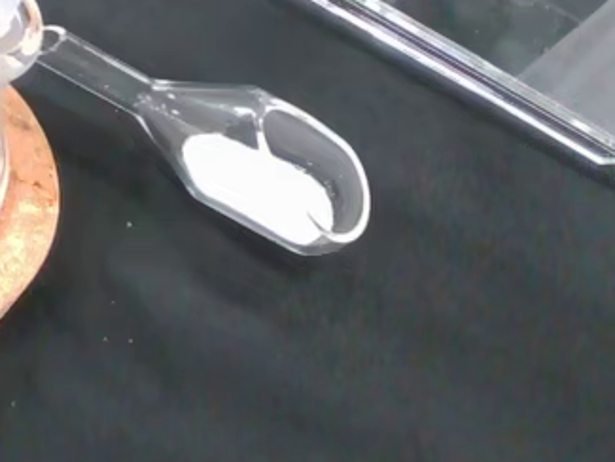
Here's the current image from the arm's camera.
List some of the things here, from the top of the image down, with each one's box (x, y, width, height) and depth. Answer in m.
1. glass weighing scoop: [38, 27, 333, 229]; 0.323 m
2. white powder: [182, 134, 153, 112]; 0.326 m

